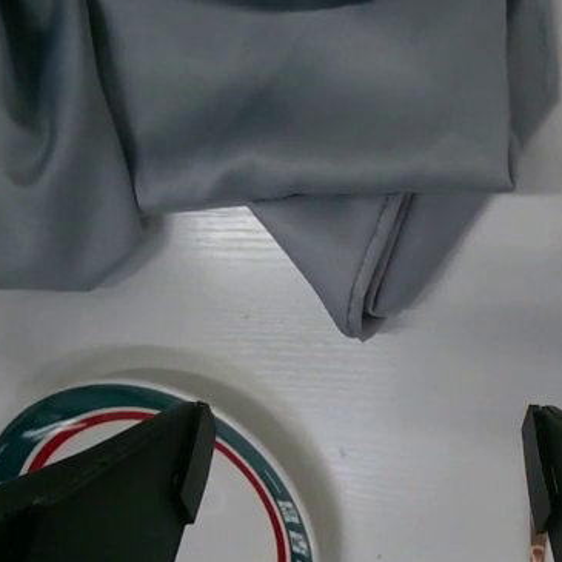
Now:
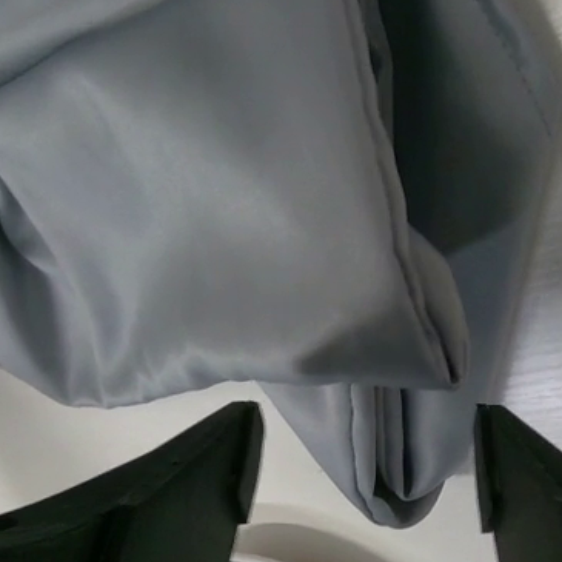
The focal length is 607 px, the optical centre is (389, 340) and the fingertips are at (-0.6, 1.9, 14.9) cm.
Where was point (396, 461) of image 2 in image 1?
[375, 285]
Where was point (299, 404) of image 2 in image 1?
[310, 223]
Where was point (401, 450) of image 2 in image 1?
[380, 278]
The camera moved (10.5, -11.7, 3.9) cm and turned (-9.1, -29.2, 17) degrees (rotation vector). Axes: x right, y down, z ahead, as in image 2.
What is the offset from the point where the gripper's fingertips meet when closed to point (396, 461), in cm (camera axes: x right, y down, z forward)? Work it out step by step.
In image 1: (375, 285)
Lens distortion: small
Corrected for the turn = (375, 285) rotated by (9.1, 29.2, -17) degrees = (675, 128)
Shift in y = 128 − 461 = -333 px
Pixels from centre = 128 − 340 = -212 px
Depth = (focal length × move down − pixels from centre × move ahead) / shift = (607 × (-11.7) − (-212) × 3.9) / (-333) = (-7101.9 − (-826.8)) / (-333) = -6275.1 / (-333) = 18.8 cm
Right of the camera = (x − centre x) × depth / focal length = (396 − 389) × 18.8 / 607 = 0.2 cm
Down from the camera = (y − centre y) × depth / focal length = (461 − 340) × 18.8 / 607 = 3.7 cm
Offset = (right, down, depth) − fingertips = (0.2, 3.7, 18.8) − (-0.6, 1.9, 14.9) = (0.8, 1.8, 3.9) cm
Would closing now pinch that exact spot? no
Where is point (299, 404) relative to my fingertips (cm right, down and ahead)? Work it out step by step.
In image 1: (310, 223)
Lens distortion: small
Corrected for the turn = (310, 223) rotated by (9.1, 29.2, -17) degrees = (579, 92)
Shift in y = 92 − 404 = -312 px
Pixels from centre = 92 − 340 = -248 px
Depth = (focal length × move down − pixels from centre × move ahead) / shift = (607 × (-11.7) − (-248) × 3.9) / (-312) = (-7101.9 − (-967.2)) / (-312) = -6134.7 / (-312) = 19.7 cm
Right of the camera = (x − centre x) × depth / focal length = (299 − 389) × 19.7 / 607 = -2.9 cm
Down from the camera = (y − centre y) × depth / focal length = (404 − 340) × 19.7 / 607 = 2.1 cm
Offset = (right, down, depth) − fingertips = (-2.9, 2.1, 19.7) − (-0.6, 1.9, 14.9) = (-2.3, 0.2, 4.8) cm
Would closing now pinch that exact spot? no
